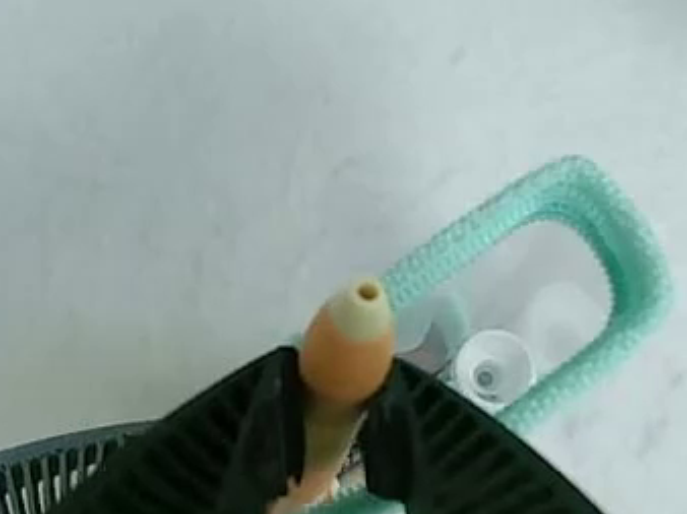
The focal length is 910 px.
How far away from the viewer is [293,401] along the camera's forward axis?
0.13 meters

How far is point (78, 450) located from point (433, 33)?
24.0 cm

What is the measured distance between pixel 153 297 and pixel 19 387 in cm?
5.9

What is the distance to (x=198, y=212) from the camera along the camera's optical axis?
14.32 inches

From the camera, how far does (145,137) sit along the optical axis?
37.5 centimetres

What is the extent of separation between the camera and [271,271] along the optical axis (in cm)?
35.3

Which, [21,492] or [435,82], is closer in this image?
[21,492]

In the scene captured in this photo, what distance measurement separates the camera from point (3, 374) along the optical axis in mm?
354

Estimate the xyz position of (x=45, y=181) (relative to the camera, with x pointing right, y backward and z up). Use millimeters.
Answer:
(-119, -375, 30)

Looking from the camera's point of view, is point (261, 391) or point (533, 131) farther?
point (533, 131)

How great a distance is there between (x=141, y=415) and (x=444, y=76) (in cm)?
17.7

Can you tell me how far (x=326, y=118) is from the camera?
36.9cm

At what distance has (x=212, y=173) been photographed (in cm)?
36.8

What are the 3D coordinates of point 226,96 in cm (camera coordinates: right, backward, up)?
(-4.8, -37.6, 6.6)

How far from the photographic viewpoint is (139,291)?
357 millimetres

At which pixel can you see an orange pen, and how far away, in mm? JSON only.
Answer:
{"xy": [348, 336], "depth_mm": 129}

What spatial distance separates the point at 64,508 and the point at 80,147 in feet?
0.97

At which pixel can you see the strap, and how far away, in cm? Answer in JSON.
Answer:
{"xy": [580, 267], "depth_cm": 33.9}
